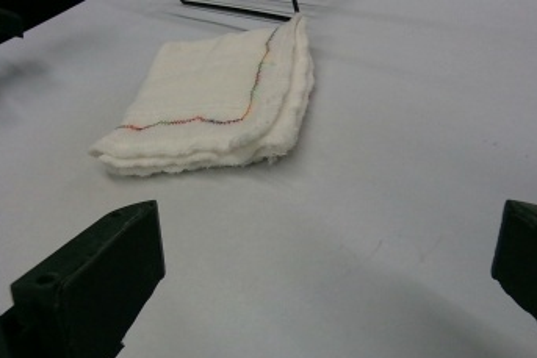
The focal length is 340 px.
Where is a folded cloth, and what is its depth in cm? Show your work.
Pixel: (213, 97)
Edges: (108, 133), (313, 75)
Size in pixels = sqrt((313 - 108)^2 + (133 - 75)^2) = 213 px
Physical size: about 14.6 cm
Distance from the camera = focal length * physical size / size in pixels = 340 * 14.6 / 213 = 23.3 cm
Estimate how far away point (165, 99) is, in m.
0.24
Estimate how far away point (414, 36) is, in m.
0.25
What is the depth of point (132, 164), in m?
0.21
